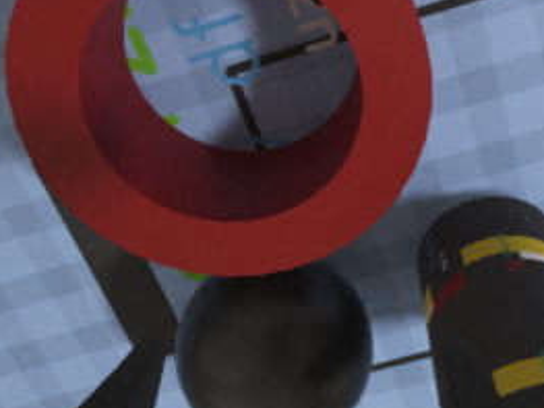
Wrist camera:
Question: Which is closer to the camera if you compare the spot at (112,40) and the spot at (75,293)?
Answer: spot at (112,40)

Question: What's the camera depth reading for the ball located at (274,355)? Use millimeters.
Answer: 236

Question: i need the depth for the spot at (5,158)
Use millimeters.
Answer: 280

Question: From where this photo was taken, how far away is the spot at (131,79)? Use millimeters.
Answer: 259

